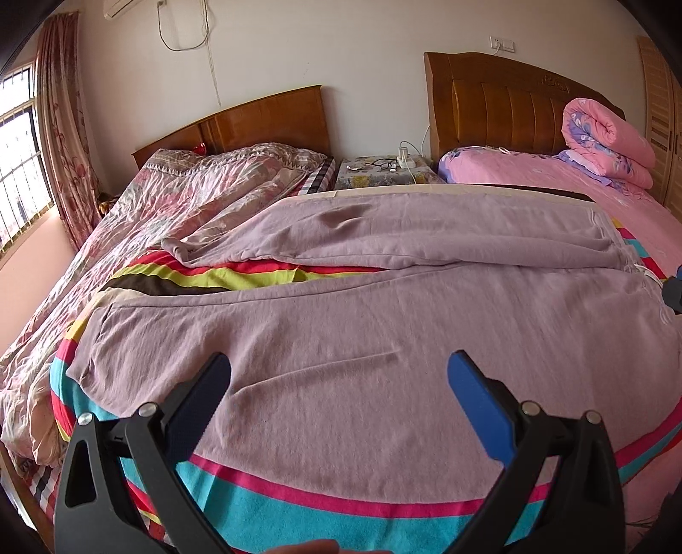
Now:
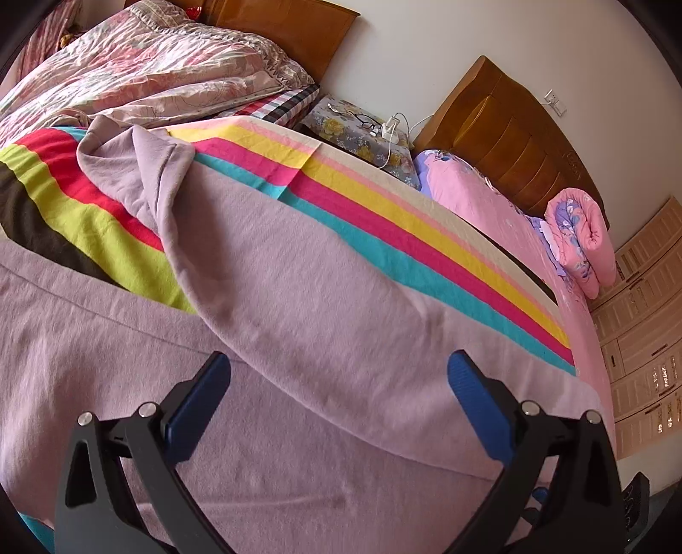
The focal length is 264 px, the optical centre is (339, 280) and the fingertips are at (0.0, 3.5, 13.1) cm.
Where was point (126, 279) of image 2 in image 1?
[244, 287]
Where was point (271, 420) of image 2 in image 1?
[336, 316]
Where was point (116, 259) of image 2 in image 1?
[236, 282]
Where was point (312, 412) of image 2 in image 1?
[361, 306]
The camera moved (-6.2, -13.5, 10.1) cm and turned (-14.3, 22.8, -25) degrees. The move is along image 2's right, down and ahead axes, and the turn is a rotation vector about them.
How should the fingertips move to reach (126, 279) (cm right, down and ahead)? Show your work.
Same point in image 1: (244, 287)
Lens distortion: noticeable, but triangulation still works here
Without the rotation = (244, 287) rotated by (14.3, -22.8, 25) degrees = (116, 130)
Disparity in y = 130 − 279 = -149 px
Pixels from centre = 130 − 280 = -150 px
Depth = (focal length × move down − pixels from centre × move ahead) ÷ disparity = (264 × (-13.5) − (-150) × 10.1) ÷ (-149) = (-3564 − (-1515)) ÷ (-149) = -2049 ÷ (-149) = 13.8 cm
Right of the camera ≈ -14.7 cm
Down from the camera ≈ -0.1 cm
From the fingertips = (right, down, depth) − fingertips = (-14.7, -0.1, 13.8) − (0.0, 3.5, 13.1) = (-14.7, -3.6, 0.7) cm
Between the fingers? no
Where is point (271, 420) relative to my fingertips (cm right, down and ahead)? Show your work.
Same point in image 1: (336, 316)
Lens distortion: too large to triangulate
Depth ≈ 13.6 cm
Right of the camera ≈ -4.0 cm
Down from the camera ≈ 8.2 cm
From the fingertips = (right, down, depth) − fingertips = (-4.0, 8.2, 13.6) − (0.0, 3.5, 13.1) = (-4.0, 4.7, 0.5) cm
Between the fingers? no
